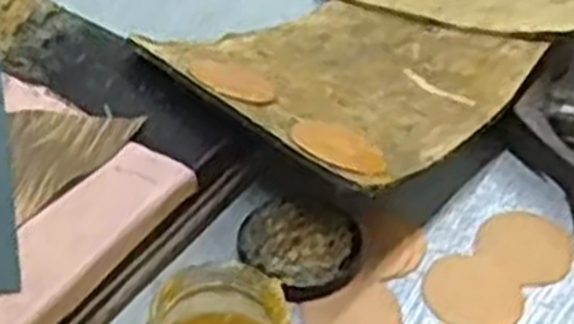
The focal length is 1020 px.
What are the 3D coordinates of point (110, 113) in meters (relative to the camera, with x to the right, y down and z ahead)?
(-0.087, -0.024, 0.497)

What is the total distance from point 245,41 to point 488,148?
0.143 meters

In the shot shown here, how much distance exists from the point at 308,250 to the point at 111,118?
11.5 cm

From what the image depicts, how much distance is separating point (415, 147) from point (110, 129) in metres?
0.147

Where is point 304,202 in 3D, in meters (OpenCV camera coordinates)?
(0.008, 0.020, 0.505)

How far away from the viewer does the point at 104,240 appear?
17.30 inches

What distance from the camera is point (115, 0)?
63.9 cm

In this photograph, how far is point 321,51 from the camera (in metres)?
0.578

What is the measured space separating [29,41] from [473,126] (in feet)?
0.768

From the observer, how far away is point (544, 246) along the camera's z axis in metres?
0.507

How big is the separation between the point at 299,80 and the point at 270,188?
6.4cm

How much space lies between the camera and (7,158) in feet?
1.537

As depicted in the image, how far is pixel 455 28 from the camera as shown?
59.4cm

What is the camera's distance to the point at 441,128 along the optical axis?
511mm

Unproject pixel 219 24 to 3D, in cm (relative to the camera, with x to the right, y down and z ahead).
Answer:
(-4.2, -8.5, 63.4)

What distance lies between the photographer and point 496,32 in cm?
57.8

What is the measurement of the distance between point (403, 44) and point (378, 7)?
1.96 inches

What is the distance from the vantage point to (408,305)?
0.475 m
